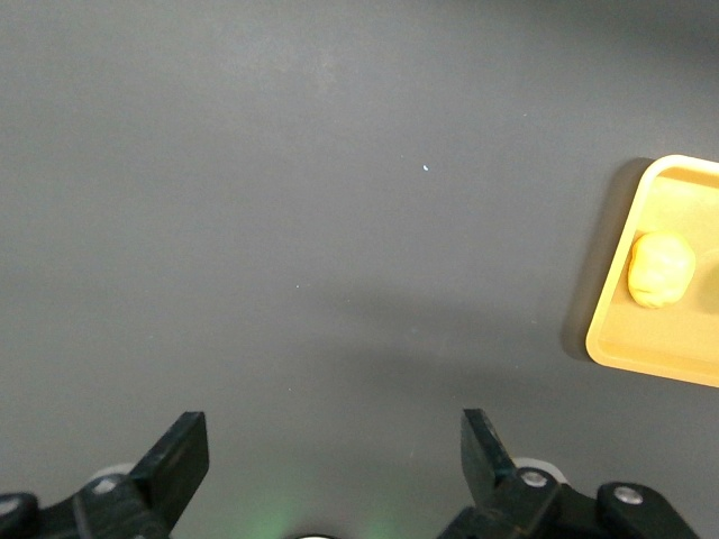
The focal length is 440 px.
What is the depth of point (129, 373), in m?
0.589
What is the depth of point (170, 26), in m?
0.487
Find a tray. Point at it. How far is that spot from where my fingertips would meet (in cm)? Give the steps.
Where the fingertips would meet: at (335, 438), depth ≈ 16.4 cm
Tray: at (667, 341), depth ≈ 56.8 cm
Ahead = object depth − fingertip depth = 56.8 − 16.4 = 40.4 cm
Right of the fingertips ≈ 41.1 cm
Down from the fingertips ≈ 2.7 cm
Total distance = √(ahead² + right² + down²) = √(40.4² + 41.1² + 2.7²) = 57.7 cm
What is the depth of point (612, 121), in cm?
50.6
